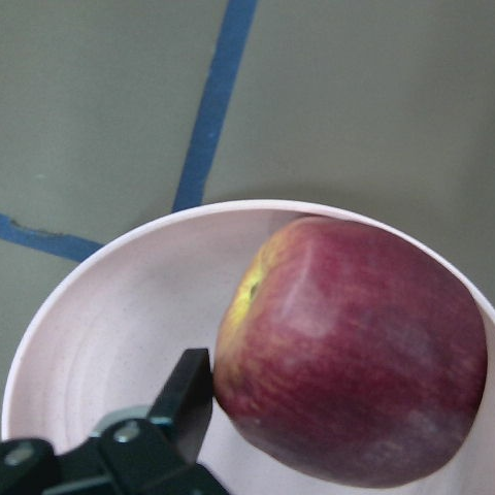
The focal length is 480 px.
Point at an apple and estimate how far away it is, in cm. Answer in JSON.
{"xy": [351, 360], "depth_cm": 12.5}
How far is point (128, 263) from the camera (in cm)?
16.5
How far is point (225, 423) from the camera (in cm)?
19.8
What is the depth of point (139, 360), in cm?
19.0
